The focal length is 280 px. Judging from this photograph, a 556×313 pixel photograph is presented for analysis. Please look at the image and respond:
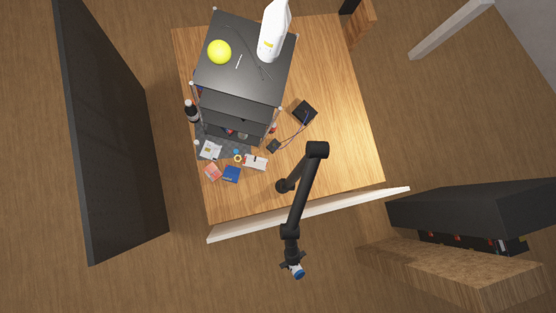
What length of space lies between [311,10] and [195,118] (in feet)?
6.060

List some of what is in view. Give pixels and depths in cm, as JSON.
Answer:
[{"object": "box", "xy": [212, 172], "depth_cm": 142.1}]

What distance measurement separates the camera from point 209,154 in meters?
1.427

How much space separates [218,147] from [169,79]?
3.737 feet

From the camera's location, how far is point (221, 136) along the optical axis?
148.0 cm

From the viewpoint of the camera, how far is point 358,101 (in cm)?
168.2

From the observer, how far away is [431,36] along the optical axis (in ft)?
7.887

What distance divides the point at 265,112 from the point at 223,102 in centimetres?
17.2

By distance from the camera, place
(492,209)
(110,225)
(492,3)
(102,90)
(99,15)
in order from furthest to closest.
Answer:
1. (99,15)
2. (492,3)
3. (492,209)
4. (102,90)
5. (110,225)

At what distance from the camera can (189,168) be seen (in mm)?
2147

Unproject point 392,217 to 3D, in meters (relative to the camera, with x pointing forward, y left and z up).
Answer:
(2.320, -0.966, -0.510)

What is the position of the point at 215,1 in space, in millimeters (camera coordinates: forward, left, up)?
(2436, 558, 1372)

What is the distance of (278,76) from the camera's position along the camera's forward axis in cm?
92.8

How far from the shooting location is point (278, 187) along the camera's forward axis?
146.2 cm

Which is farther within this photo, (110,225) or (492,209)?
(492,209)

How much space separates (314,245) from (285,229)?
1316 millimetres

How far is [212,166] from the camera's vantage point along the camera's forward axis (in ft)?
4.679
